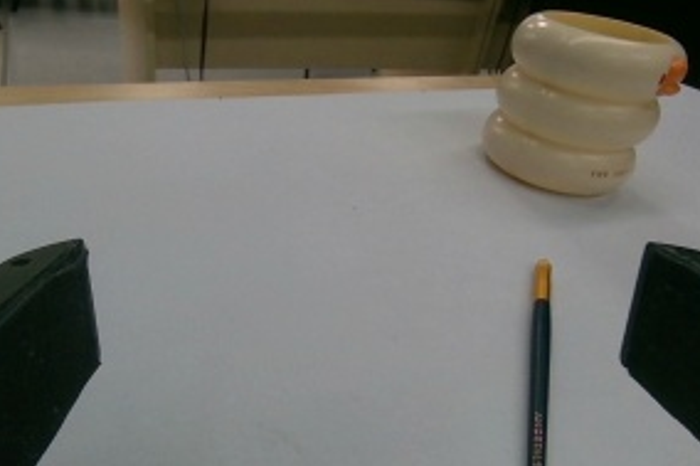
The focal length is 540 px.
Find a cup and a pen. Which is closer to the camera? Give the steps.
Cup: at (587, 77), depth ≈ 31.3 cm
Pen: at (541, 309), depth ≈ 24.5 cm
Depths: 24.5 < 31.3
Closer to the camera: pen
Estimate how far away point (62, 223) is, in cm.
26.4
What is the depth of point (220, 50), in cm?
158.8
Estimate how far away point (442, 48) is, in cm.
191.0
